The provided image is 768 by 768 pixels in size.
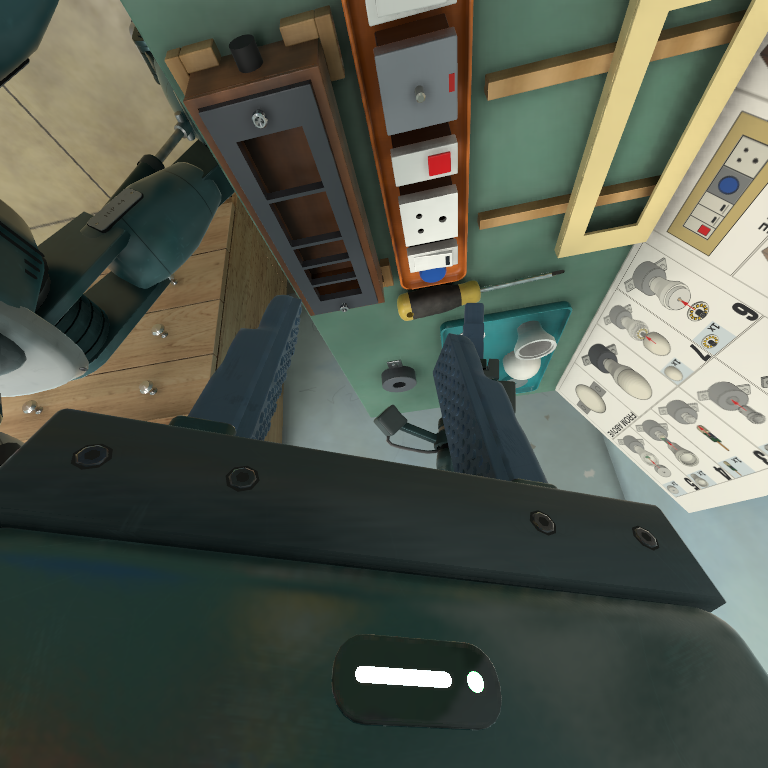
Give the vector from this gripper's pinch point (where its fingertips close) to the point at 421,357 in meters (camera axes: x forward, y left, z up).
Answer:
(0.478, -0.066, 0.025)

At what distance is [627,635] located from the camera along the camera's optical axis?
0.173 feet

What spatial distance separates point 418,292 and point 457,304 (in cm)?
5.0

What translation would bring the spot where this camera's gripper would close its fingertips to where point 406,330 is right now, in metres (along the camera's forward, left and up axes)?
(0.403, -0.037, 0.059)

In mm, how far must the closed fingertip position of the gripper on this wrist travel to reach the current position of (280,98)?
184

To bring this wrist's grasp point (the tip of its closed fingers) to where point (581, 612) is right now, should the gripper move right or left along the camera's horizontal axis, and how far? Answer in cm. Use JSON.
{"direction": "right", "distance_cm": 3.3}

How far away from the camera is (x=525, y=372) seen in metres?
0.62

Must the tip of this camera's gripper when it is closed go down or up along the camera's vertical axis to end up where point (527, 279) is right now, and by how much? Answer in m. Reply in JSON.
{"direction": "up", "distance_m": 0.108}

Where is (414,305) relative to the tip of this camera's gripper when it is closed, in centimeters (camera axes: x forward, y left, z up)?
(30.9, -4.2, 7.6)

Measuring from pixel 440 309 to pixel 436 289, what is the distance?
2.4cm

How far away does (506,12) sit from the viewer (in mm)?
243

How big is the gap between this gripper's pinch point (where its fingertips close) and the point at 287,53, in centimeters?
21.0

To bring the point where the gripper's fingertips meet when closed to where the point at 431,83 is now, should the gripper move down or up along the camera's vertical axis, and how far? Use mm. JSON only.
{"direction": "up", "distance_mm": 171}

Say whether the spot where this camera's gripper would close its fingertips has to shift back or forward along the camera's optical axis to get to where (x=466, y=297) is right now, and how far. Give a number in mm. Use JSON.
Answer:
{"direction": "forward", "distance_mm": 310}

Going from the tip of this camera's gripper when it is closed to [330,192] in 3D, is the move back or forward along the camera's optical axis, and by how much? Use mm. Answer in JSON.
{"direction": "forward", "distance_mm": 140}

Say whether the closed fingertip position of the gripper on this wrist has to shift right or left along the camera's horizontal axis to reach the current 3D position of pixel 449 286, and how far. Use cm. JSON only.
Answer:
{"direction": "right", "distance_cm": 8.4}

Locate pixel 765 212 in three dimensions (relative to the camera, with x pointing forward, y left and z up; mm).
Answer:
(312, -311, 140)

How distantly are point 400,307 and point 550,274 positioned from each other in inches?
7.23

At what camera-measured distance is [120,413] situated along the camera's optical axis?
89.5 cm

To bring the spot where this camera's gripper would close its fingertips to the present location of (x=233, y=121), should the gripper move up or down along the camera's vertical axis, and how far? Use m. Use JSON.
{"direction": "up", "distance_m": 0.147}
